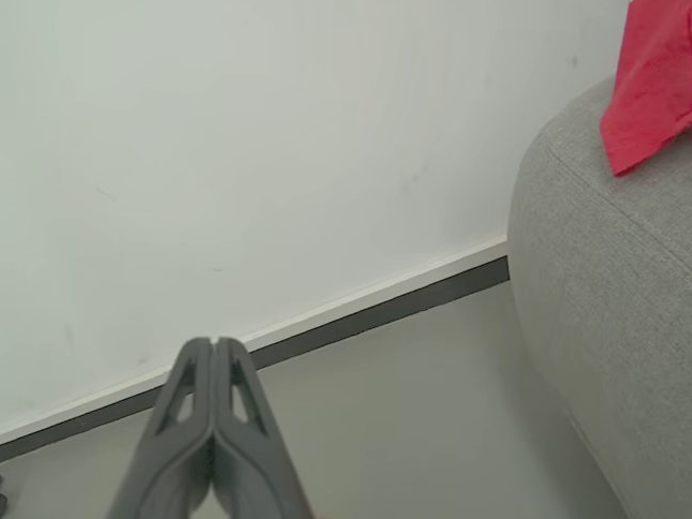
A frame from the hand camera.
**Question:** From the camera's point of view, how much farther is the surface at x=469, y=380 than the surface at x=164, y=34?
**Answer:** by 11.4 cm

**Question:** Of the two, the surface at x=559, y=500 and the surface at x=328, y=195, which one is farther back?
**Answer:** The surface at x=328, y=195 sits farther back.

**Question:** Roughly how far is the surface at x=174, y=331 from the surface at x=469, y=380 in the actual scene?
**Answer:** Roughly 42.3 cm.

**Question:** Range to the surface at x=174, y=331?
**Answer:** 77.0 cm from the camera.

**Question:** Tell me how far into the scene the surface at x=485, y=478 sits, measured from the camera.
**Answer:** The depth is 57.0 cm.

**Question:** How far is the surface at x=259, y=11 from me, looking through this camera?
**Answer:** 57.0 cm, roughly.

